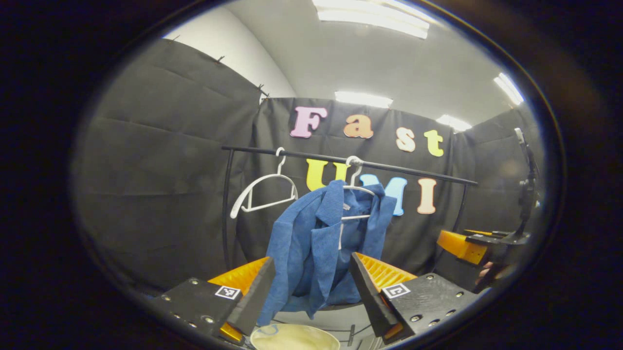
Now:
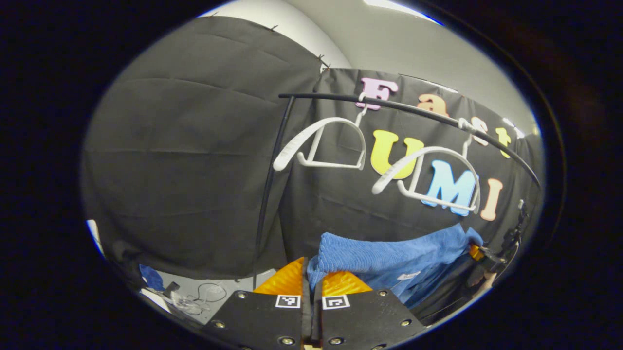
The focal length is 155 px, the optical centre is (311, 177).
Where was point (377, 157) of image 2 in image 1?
[312, 179]
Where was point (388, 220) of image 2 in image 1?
hidden
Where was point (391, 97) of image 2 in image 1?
[320, 124]
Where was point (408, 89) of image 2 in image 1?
[337, 112]
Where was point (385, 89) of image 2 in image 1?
[316, 116]
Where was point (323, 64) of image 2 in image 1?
[262, 94]
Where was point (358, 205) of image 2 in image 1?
hidden
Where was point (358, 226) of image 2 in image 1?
hidden
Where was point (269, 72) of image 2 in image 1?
[213, 111]
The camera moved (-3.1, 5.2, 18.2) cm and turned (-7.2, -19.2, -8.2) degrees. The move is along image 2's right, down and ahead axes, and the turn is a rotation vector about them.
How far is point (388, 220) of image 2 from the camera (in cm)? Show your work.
Same point in image 1: hidden, so can't triangulate
Depth ≈ 79.7 cm
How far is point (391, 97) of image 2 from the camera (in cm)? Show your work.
Same point in image 1: (320, 124)
Lens distortion: too large to triangulate
Depth ≈ 88.0 cm
